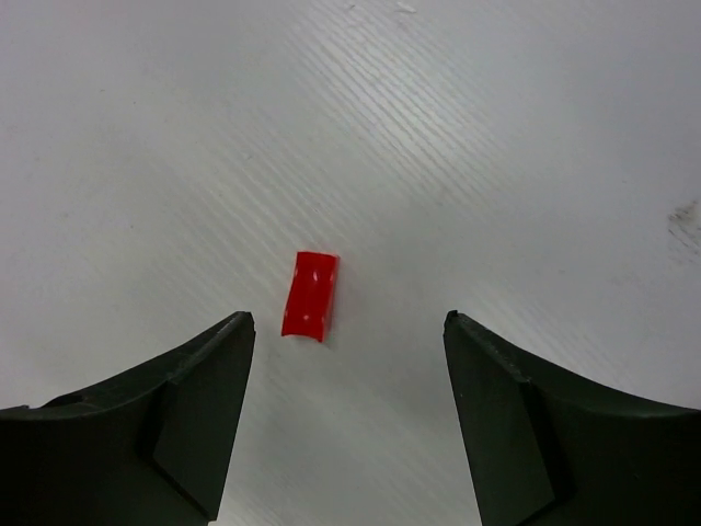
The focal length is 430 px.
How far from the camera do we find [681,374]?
163 mm

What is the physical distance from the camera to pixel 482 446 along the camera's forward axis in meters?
0.106

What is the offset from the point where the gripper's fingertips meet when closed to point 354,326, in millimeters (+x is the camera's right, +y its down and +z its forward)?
(3, 5, 26)

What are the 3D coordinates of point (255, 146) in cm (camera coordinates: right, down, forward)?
(-3.7, -4.7, 17.5)

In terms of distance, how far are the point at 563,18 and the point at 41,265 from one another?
0.775 feet

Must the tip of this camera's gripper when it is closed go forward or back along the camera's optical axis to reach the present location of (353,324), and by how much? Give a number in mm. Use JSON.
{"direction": "forward", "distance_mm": 26}

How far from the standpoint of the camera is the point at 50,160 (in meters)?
0.184

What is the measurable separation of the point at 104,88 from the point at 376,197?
12.3 cm

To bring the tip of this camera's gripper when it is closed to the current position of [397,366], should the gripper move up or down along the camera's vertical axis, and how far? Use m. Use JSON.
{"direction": "down", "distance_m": 0.022}

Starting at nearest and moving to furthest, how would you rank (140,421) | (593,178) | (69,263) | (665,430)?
(665,430)
(140,421)
(593,178)
(69,263)

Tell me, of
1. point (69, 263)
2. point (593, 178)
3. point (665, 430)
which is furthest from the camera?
point (69, 263)

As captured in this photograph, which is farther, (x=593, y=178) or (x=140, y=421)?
(x=593, y=178)

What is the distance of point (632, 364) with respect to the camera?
16.5 centimetres

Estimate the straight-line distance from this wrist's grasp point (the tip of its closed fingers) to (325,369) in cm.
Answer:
3.8

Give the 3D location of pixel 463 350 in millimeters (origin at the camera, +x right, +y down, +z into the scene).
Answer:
(33, 25, 122)

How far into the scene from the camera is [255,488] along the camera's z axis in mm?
184

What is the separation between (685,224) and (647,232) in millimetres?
13

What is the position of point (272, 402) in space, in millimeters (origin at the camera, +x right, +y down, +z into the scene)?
(-31, 59, 181)

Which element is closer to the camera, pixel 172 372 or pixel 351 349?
pixel 172 372

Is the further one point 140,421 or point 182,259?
point 182,259

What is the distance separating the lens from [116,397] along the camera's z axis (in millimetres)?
77

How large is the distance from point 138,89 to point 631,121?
19.5cm

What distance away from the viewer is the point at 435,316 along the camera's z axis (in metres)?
0.171

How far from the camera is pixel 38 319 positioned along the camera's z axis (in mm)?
190

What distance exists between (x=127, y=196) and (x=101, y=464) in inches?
5.70

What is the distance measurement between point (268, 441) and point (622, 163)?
17.8cm

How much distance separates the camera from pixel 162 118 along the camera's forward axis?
0.584 ft
